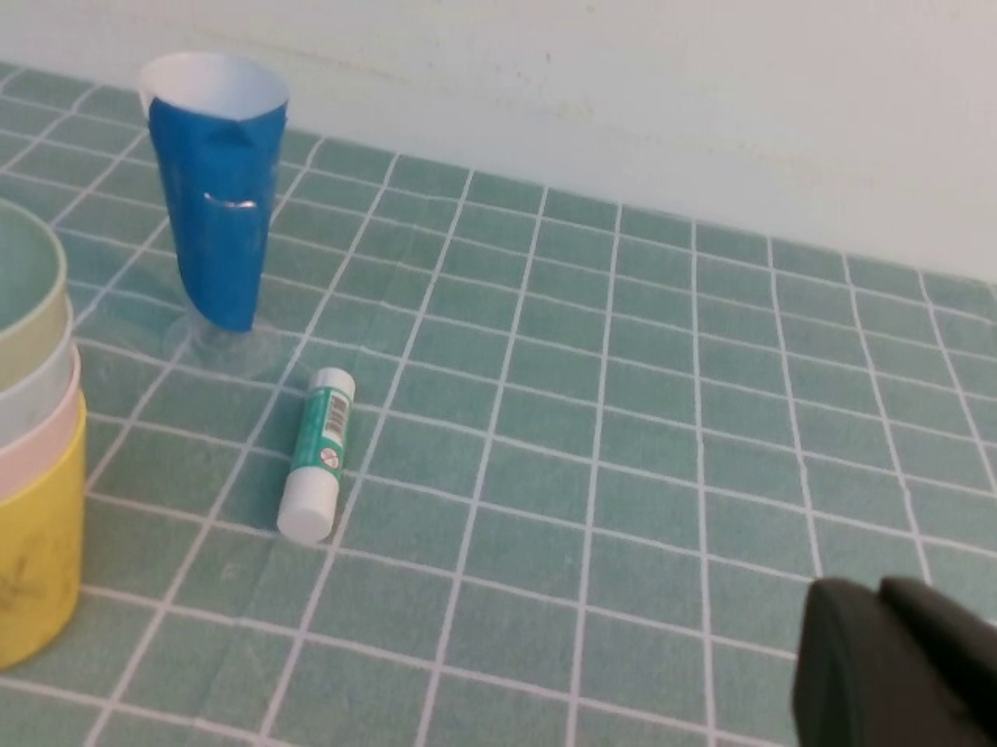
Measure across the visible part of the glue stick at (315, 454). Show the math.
True size: about 2.0 cm
Edges: (295, 451), (344, 460)
Size in pixels = sqrt((344 - 295)^2 + (460 - 451)^2) = 50 px
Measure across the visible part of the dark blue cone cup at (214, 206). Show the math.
True size: about 12.8 cm
Edges: (214, 53), (214, 344)
Size in pixels = 344 - 53 = 291 px
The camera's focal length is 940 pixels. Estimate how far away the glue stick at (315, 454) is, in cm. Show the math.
Distance from the camera = focal length * true size / size in pixels = 940 * 2.0 / 50 = 37.6 cm
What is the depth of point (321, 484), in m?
0.361
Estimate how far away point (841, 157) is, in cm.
58.6
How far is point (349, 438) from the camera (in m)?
0.412
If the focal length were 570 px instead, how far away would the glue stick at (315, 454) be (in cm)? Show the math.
Distance from the camera = focal length * true size / size in pixels = 570 * 2.0 / 50 = 22.8 cm
